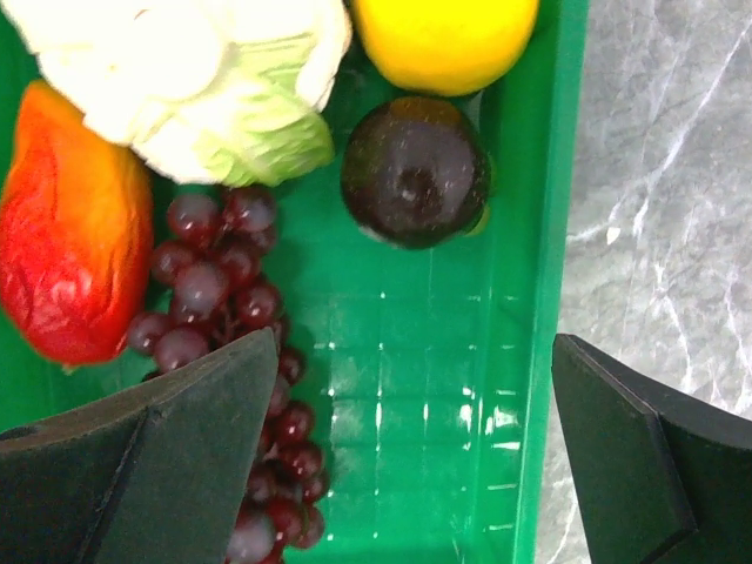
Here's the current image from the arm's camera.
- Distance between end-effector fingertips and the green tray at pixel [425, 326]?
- approximately 12.2 cm
